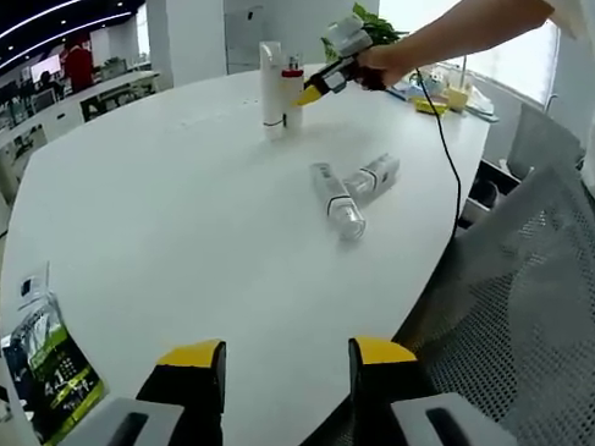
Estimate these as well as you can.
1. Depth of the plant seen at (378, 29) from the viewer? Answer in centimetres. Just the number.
81.4
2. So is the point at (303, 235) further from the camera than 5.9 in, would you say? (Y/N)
Y
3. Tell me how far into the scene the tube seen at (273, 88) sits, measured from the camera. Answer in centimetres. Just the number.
40.6
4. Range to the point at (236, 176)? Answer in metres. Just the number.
0.368
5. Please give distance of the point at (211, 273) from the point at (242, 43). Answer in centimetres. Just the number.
361.8
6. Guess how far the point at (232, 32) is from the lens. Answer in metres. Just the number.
2.763
